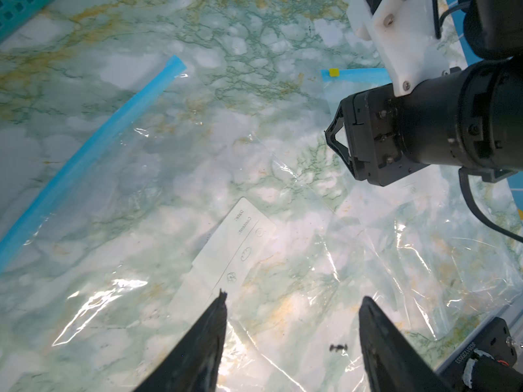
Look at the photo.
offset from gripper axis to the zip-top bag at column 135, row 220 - 15cm left, 4cm down
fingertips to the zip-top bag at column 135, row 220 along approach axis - 11cm
